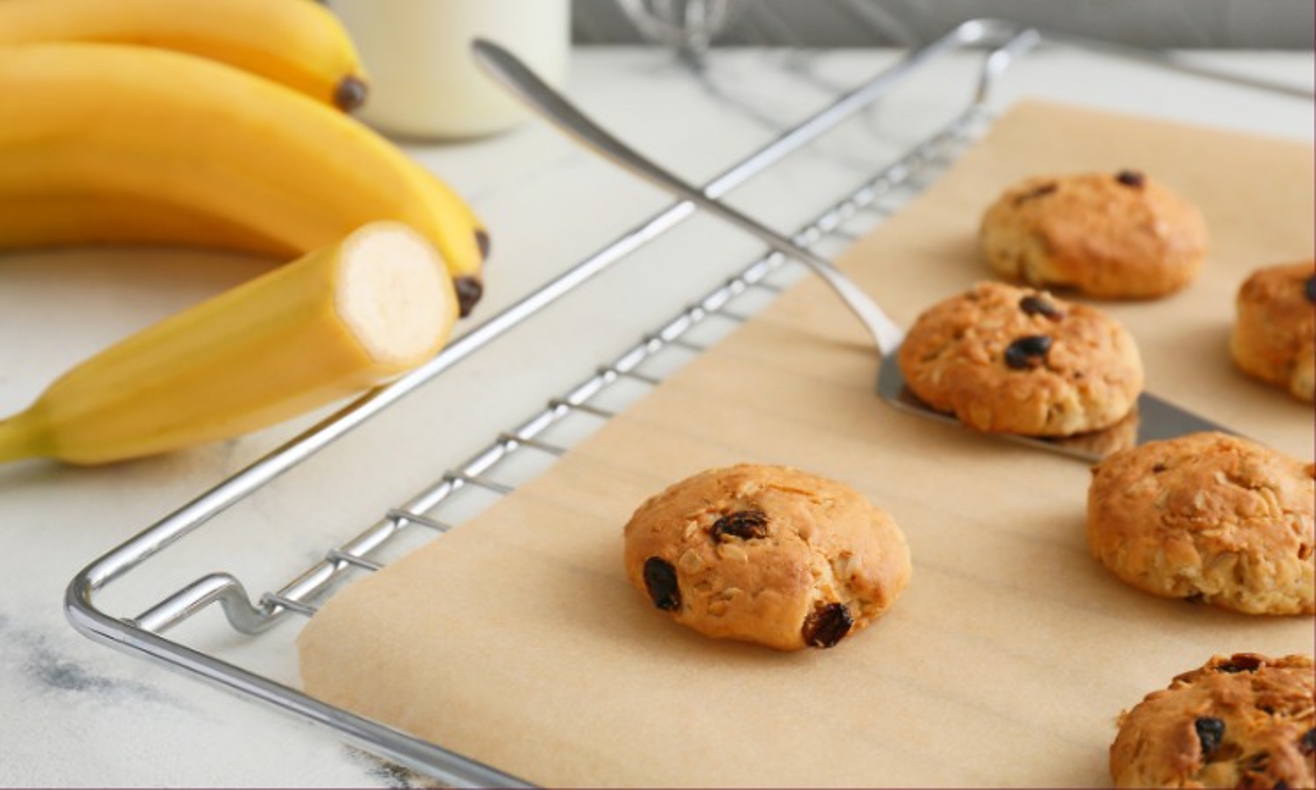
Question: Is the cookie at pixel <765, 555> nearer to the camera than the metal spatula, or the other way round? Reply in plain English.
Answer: Closer: the cookie

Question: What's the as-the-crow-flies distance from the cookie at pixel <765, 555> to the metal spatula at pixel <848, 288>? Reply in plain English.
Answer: About 15.1 centimetres.

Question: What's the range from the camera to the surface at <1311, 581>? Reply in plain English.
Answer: Estimated at 52.5 centimetres.

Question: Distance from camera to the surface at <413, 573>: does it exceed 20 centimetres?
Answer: Yes

